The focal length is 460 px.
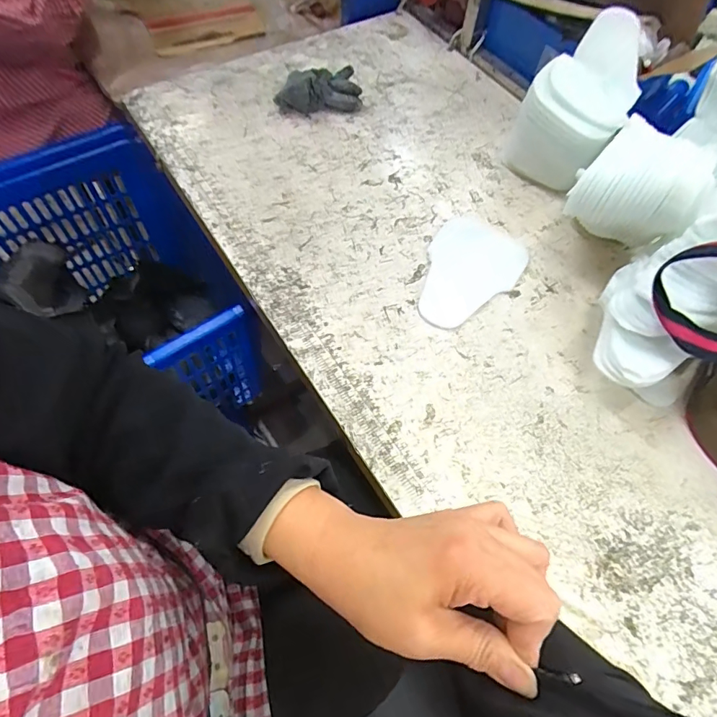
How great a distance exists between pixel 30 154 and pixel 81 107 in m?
0.129

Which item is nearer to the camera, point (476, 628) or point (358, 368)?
point (476, 628)

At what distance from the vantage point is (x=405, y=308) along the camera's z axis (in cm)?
53.2

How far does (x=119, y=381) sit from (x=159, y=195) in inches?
31.04

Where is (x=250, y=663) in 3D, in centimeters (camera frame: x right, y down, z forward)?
(-9.8, 27.7, 41.5)

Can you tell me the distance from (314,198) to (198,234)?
1.604ft

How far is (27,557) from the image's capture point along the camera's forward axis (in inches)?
7.01

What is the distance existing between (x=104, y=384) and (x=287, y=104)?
0.556 meters

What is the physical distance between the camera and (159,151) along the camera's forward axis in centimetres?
65.0

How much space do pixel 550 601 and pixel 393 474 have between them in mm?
223

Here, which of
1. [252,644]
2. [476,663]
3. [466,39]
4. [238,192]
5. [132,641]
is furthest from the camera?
[466,39]

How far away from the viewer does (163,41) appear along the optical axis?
912mm

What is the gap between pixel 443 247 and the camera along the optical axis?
0.575 m

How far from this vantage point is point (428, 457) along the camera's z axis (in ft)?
1.473

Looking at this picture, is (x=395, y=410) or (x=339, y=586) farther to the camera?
(x=395, y=410)

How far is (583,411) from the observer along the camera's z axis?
0.479 meters

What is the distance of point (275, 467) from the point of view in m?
0.275

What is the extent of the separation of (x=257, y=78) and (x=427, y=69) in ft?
0.953

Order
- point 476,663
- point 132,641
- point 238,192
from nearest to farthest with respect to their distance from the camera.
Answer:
1. point 132,641
2. point 476,663
3. point 238,192

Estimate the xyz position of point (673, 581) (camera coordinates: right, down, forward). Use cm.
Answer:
(27.8, 19.7, 40.4)

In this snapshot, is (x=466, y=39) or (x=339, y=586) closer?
(x=339, y=586)

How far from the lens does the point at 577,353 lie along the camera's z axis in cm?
51.3

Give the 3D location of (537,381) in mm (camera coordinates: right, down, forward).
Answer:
(193, 25, 496)
